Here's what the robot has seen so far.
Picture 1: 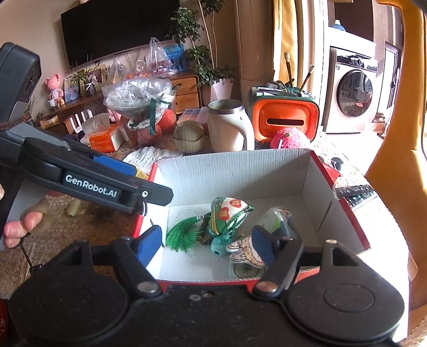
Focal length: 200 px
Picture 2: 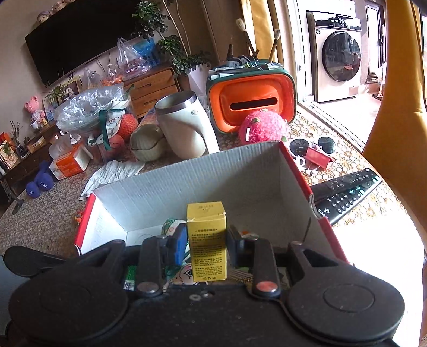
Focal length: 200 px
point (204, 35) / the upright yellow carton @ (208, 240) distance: 1.8 m
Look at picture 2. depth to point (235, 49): 1.4 m
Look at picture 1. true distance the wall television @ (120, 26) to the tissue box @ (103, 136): 1.6 m
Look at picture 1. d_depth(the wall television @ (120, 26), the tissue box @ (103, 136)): 0.8 m
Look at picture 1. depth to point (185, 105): 1.7 m
